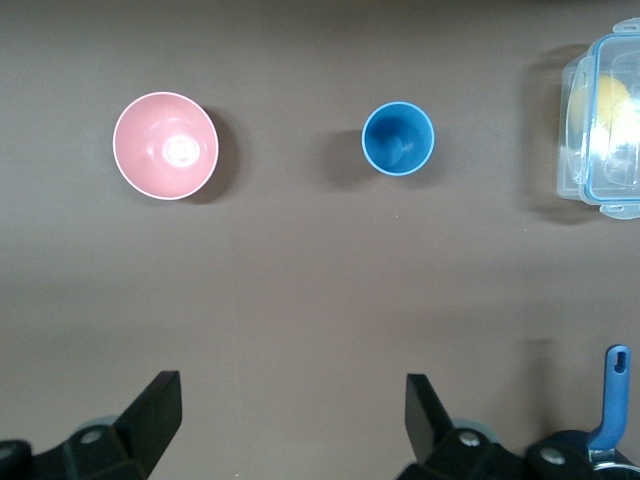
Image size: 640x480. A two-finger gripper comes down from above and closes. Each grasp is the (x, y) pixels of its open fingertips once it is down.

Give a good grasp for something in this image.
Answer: [[361, 125], [394, 180]]

